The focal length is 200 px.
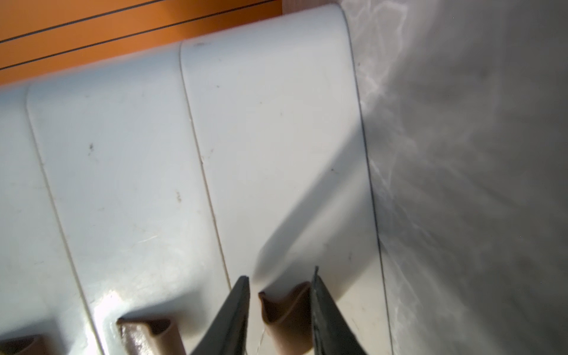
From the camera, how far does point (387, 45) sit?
2.42 inches

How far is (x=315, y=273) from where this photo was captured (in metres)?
0.093

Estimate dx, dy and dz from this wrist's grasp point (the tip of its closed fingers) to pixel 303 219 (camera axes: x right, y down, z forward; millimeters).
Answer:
(11, -30, 2)

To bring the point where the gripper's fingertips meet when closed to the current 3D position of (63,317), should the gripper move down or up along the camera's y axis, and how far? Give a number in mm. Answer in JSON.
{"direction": "down", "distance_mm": 20}

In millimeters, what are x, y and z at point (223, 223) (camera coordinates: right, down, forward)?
(-27, 23, 98)

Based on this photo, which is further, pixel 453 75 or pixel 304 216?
pixel 304 216

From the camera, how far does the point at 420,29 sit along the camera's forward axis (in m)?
0.048

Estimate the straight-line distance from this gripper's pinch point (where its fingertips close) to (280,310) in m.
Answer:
0.013

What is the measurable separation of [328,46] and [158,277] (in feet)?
0.434

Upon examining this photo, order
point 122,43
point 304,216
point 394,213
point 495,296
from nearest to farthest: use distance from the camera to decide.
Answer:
point 495,296 < point 394,213 < point 304,216 < point 122,43

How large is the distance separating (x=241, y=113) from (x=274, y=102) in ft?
0.053

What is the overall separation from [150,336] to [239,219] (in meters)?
0.067

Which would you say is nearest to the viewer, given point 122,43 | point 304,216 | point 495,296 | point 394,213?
point 495,296

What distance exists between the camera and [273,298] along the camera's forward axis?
0.336 ft

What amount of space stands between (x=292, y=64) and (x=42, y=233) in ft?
0.476

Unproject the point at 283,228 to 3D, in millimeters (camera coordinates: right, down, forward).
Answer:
(2, 25, 98)

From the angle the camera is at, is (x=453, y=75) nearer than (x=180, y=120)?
Yes

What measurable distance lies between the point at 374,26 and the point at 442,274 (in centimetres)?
7.4

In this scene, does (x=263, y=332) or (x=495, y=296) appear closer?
(x=495, y=296)

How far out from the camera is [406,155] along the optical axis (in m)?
0.062

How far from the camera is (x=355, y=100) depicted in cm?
9.0

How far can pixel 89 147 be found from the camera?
9.4 centimetres

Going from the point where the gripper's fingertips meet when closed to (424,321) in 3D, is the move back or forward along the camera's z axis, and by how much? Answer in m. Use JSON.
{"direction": "back", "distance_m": 0.026}

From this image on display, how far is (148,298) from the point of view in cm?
10.3

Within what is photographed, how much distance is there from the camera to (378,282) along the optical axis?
0.100m

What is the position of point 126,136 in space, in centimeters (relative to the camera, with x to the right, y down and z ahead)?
(-7.2, -1.7, 9.4)

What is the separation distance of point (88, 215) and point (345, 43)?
0.472ft
